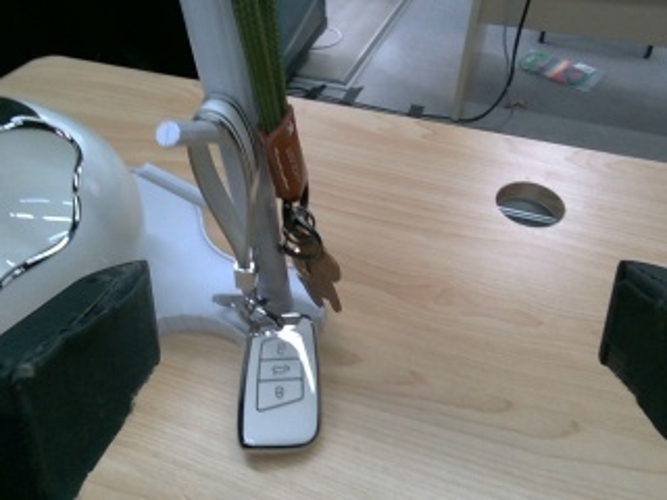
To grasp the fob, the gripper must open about 3.6cm.
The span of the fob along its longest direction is 5.7cm.
